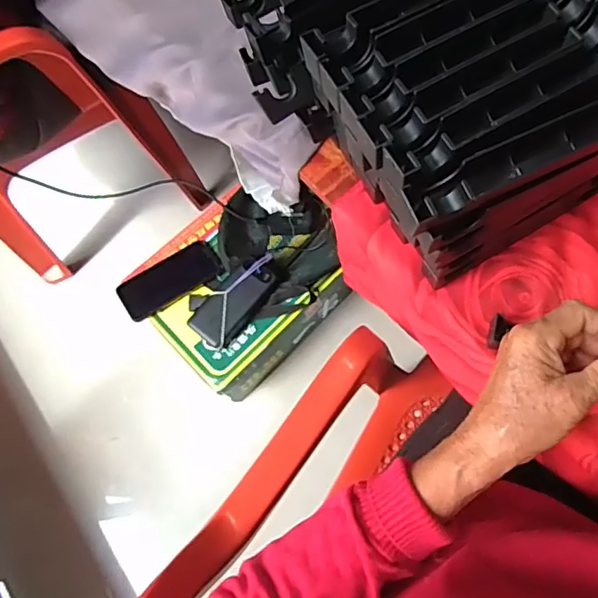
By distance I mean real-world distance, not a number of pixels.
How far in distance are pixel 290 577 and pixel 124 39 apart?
1.955 feet

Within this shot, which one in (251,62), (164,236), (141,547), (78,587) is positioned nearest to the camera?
(251,62)

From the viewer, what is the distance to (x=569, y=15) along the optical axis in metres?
0.325

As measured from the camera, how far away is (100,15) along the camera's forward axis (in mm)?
636

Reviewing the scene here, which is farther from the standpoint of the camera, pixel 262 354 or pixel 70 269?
pixel 70 269

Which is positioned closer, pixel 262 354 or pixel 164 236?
pixel 262 354

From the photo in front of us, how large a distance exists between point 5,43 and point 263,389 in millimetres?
657

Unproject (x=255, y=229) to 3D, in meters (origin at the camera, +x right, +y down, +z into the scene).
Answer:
(-0.073, -0.132, 0.991)

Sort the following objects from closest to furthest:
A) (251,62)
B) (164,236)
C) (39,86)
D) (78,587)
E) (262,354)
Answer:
(251,62)
(39,86)
(262,354)
(164,236)
(78,587)

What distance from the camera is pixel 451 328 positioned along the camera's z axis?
0.448 m

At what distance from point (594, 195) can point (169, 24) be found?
49.4 centimetres

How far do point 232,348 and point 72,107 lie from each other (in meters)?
0.441

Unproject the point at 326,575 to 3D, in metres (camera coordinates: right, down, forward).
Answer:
(0.019, 0.161, 0.324)

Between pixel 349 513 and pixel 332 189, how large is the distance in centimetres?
29.4

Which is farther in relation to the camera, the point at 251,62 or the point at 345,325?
the point at 345,325

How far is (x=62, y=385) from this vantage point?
108.0 centimetres

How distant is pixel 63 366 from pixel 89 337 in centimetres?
6.7

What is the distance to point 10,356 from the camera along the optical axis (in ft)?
3.712

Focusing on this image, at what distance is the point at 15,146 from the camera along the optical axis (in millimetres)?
815

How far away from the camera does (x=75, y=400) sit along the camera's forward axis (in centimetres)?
108.0

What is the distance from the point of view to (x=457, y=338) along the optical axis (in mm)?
447

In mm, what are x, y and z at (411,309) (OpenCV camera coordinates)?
(105, 9, 472)

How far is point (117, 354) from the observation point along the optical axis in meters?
1.098
